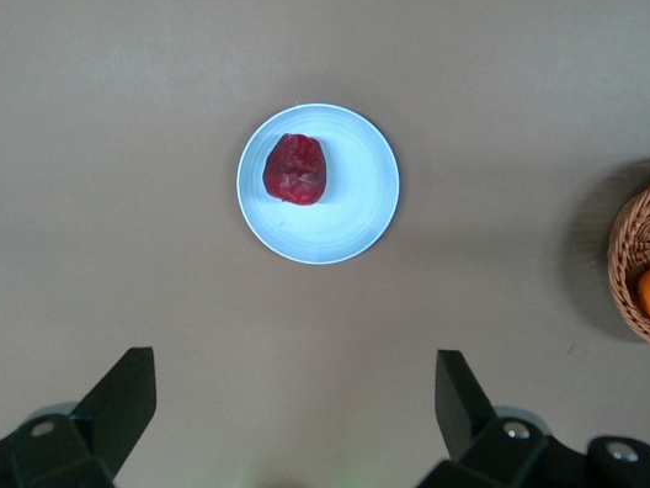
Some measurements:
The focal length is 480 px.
The apple measures 70 mm across.
The Euclidean distance from the apple at (297,169) to the blue plate at (360,218) measures 123 mm.
